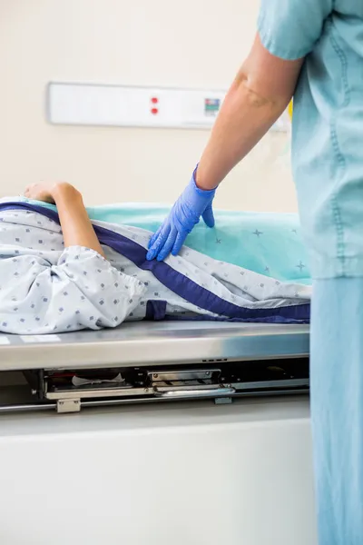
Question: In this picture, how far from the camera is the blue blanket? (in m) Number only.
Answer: 2.84

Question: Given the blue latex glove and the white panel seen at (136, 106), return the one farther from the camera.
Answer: white panel

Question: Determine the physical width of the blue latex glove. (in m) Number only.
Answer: 0.12

